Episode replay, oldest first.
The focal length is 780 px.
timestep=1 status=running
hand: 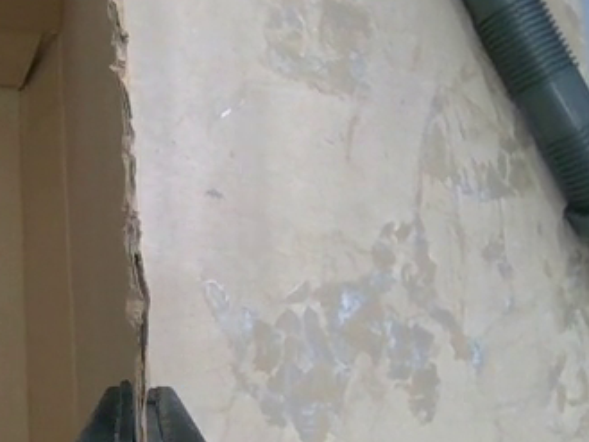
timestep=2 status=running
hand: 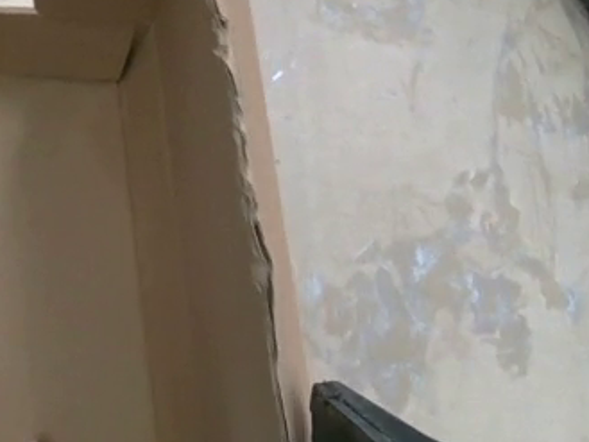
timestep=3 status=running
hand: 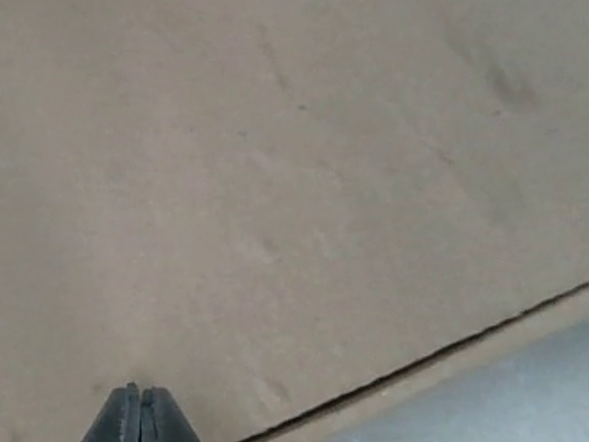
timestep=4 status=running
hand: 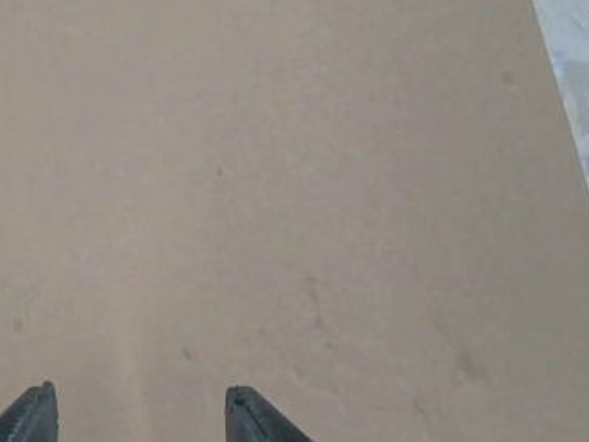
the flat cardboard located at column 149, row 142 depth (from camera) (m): 0.215
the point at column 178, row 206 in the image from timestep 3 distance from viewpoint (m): 0.154
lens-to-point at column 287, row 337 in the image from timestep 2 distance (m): 0.142
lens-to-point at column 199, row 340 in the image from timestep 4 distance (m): 0.208
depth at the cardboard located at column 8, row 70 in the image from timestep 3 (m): 0.155
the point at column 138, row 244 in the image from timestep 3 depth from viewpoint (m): 0.152
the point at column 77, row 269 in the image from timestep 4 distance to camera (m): 0.204
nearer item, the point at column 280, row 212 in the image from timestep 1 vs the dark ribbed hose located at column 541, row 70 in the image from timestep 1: point at column 280, row 212 in the image from timestep 1
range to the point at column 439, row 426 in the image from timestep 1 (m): 0.505
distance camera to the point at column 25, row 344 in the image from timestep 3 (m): 0.147
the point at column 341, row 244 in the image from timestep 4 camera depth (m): 0.221
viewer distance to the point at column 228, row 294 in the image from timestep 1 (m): 0.447
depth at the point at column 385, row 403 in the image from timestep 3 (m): 0.153
